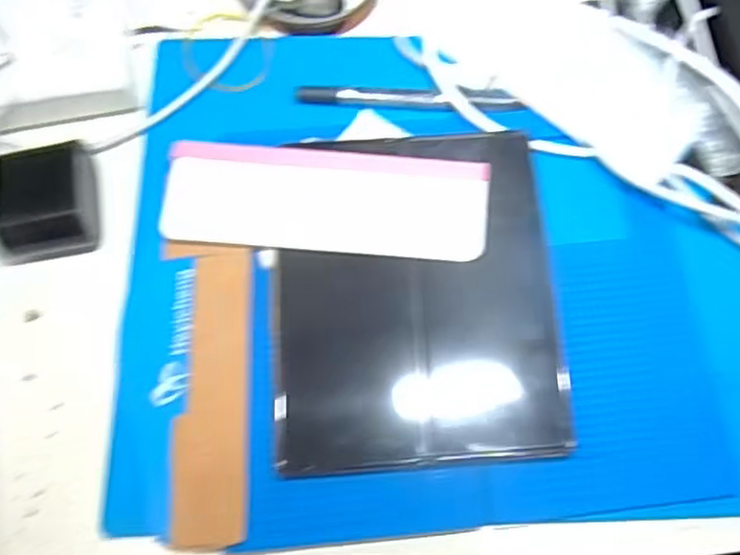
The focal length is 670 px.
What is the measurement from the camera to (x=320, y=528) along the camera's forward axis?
11.21 inches

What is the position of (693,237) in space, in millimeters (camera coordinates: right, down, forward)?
(157, -19, 317)

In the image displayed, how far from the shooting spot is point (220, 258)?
0.323 m

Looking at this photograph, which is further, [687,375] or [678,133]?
[678,133]

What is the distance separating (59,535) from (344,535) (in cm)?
12.0

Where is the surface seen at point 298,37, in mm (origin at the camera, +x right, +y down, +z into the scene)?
(-39, -131, 373)

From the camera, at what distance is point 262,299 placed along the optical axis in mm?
313

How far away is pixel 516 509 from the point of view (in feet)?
0.920

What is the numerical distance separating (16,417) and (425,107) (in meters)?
0.241

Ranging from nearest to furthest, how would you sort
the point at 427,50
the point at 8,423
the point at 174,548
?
the point at 174,548, the point at 8,423, the point at 427,50

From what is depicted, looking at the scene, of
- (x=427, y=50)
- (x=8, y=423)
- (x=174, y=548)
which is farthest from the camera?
(x=427, y=50)

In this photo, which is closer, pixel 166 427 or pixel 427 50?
pixel 166 427

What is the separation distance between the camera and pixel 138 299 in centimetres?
32.4

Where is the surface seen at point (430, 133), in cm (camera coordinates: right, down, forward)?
(3.1, -7.3, 34.1)

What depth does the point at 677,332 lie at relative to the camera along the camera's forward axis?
0.306 metres

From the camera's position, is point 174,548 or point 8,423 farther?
point 8,423

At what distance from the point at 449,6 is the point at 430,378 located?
0.699ft

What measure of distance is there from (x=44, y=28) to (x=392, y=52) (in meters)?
0.170

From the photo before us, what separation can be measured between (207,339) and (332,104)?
5.33 inches

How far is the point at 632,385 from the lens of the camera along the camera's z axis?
296 millimetres

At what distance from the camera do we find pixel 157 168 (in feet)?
1.120

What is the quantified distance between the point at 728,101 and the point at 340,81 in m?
0.195

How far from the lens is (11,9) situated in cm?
33.6
